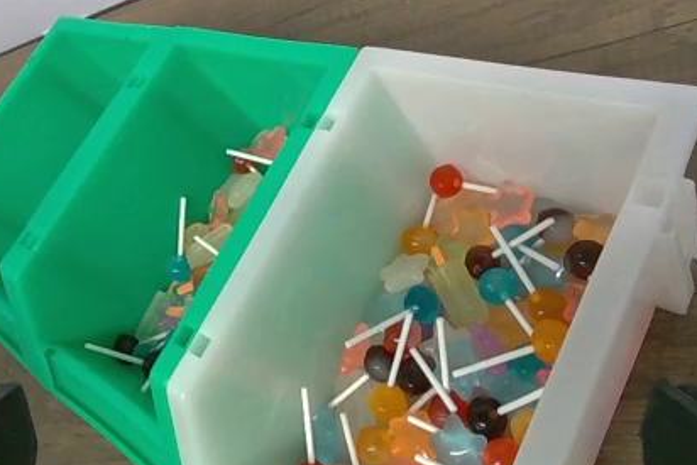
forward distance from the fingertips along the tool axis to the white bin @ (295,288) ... 126 millimetres
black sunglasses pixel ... Not in view
